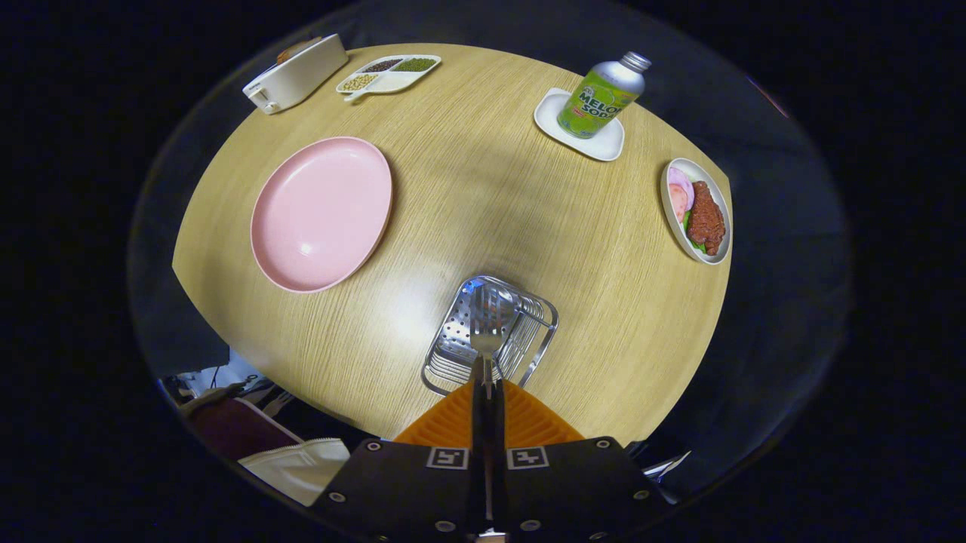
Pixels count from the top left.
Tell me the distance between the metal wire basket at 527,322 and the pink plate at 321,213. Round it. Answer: about 28 cm
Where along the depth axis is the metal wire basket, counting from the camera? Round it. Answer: about 26 cm
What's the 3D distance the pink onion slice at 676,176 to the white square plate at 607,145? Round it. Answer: about 13 cm
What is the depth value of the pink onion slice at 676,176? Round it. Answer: about 26 cm
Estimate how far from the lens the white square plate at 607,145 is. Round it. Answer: about 27 cm
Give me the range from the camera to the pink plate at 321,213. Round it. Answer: about 24 cm
